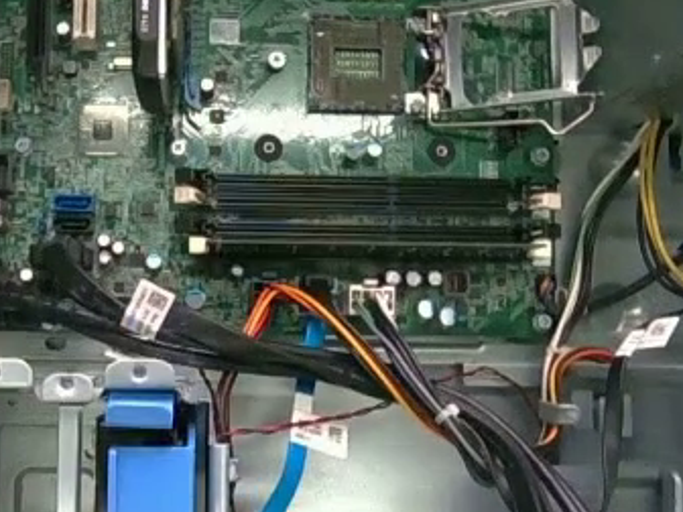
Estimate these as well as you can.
How far is it from the surface at column 643, row 204 over to the surface at column 553, row 104 in inches?
Answer:
They're about 2.1 inches apart.
How far is it from the surface at column 588, row 370 over to the surface at column 444, row 102 in inches?
Answer:
They're about 5.0 inches apart.
How far is it from the surface at column 246, row 114 over to the surface at column 602, row 496 in inches?
Answer:
They're about 8.0 inches apart.
8 inches: is the surface at column 598, row 279 farther than that from the camera? Yes or no?
Answer:
yes
